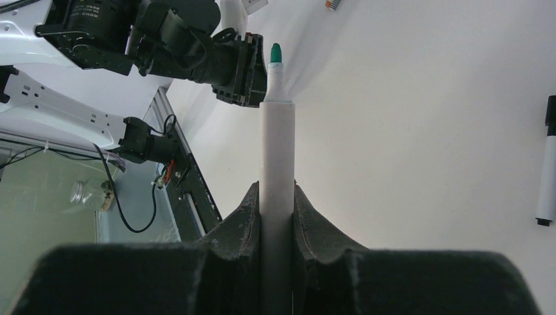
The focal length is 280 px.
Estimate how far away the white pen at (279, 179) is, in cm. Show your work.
Physical span ≈ 1.2 cm
Edges: (260, 179), (294, 179)
Apparent span = 294 − 260 = 34 px
Depth = focal length × physical span / apparent span = 280 × 1.2 / 34 = 9.9 cm
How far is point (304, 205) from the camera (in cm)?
11.1
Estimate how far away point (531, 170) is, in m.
0.231
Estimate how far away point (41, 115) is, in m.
0.460
